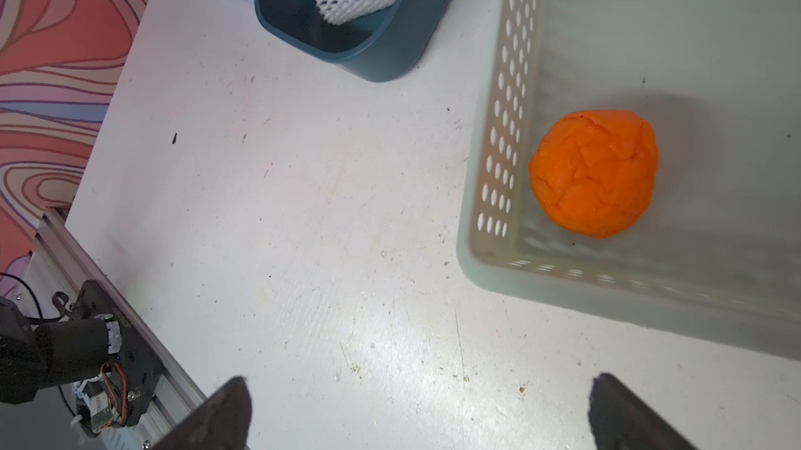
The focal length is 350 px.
the mint basket @ (505, 98) camera range ... 20.6 cm
finger alignment to the mint basket @ (505, 98) ... 4.6 cm right, 4.3 cm up
